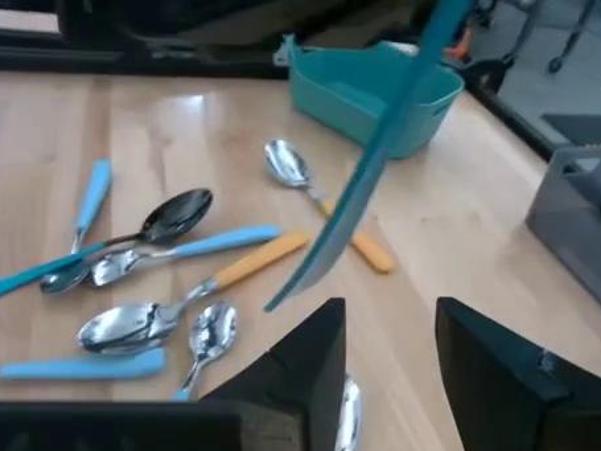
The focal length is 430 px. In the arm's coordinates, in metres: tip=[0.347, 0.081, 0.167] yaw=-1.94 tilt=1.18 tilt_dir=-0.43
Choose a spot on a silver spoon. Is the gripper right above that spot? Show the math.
Silver spoon: at (209, 341)
Going straight down, the gripper lands: below the picture
Gap right in the picture: about -0.078 m
Gap up in the picture: about 0.094 m
Picture right, in the arm's axes = (cos(yaw), sin(yaw)) = (cos(-1.94), sin(-1.94)) = (-0.361, -0.933)
Picture up, in the arm's axes = (-sin(yaw), cos(yaw)) = (0.933, -0.361)
Move = gap right * picture right + gap up * picture up = -0.078 * (-0.361, -0.933) + 0.094 * (0.933, -0.361) = (0.116, 0.039) m
Goal = tip + move = (0.347, 0.081) + (0.116, 0.039) = (0.463, 0.120) m
Length of the move = sqrt(0.116^2 + 0.039^2) = 0.122 m
Lined up (within 0.02 m)? 0.122 >= 0.02, so no
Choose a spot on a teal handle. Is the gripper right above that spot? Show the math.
Teal handle: at (101, 171)
Going straight down, the gripper lands: below the picture
Gap right in the picture: about -0.213 m
Gap up in the picture: about 0.253 m
Picture right, in the arm's axes = (cos(yaw), sin(yaw)) = (cos(-1.94), sin(-1.94)) = (-0.361, -0.933)
Picture up, in the arm's axes = (-sin(yaw), cos(yaw)) = (0.933, -0.361)
Move = gap right * picture right + gap up * picture up = -0.213 * (-0.361, -0.933) + 0.253 * (0.933, -0.361) = (0.313, 0.107) m
Goal = tip + move = (0.347, 0.081) + (0.313, 0.107) = (0.660, 0.188) m
Length of the move = sqrt(0.313^2 + 0.107^2) = 0.331 m
Lined up (within 0.02 m)? 0.331 >= 0.02, so no
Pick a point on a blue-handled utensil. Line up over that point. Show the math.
Blue-handled utensil: at (91, 368)
Going straight down, the gripper lands: below the picture
Gap right in the picture: about -0.141 m
Gap up in the picture: about 0.065 m
Picture right, in the arm's axes = (cos(yaw), sin(yaw)) = (cos(-1.94), sin(-1.94)) = (-0.361, -0.933)
Picture up, in the arm's axes = (-sin(yaw), cos(yaw)) = (0.933, -0.361)
Move = gap right * picture right + gap up * picture up = -0.141 * (-0.361, -0.933) + 0.065 * (0.933, -0.361) = (0.112, 0.108) m
Goal = tip + move = (0.347, 0.081) + (0.112, 0.108) = (0.459, 0.189) m
Length of the move = sqrt(0.112^2 + 0.108^2) = 0.156 m
Lined up already (within 0.02 m)? 0.156 >= 0.02, so no
